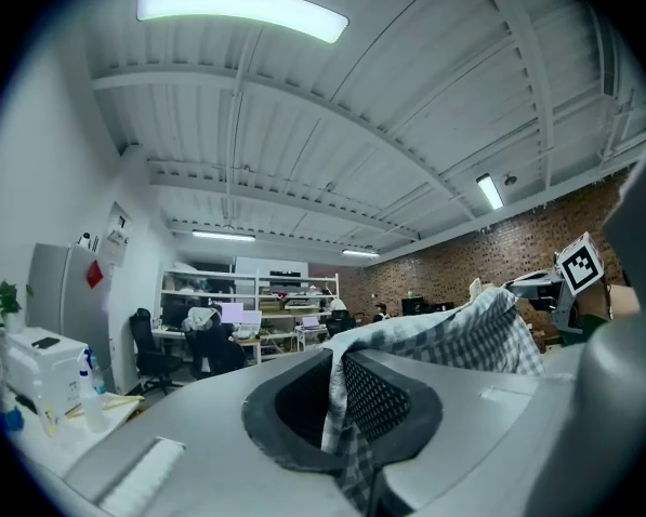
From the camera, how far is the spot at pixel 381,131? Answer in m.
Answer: I'd say 1.352 m.
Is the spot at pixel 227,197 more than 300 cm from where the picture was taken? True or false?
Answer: false
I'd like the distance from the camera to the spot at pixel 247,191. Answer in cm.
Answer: 212.2 cm from the camera.
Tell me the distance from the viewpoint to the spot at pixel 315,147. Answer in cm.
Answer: I'd say 160.1 cm.
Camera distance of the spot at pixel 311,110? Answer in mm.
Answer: Its depth is about 1027 mm.
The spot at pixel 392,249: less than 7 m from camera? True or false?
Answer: true
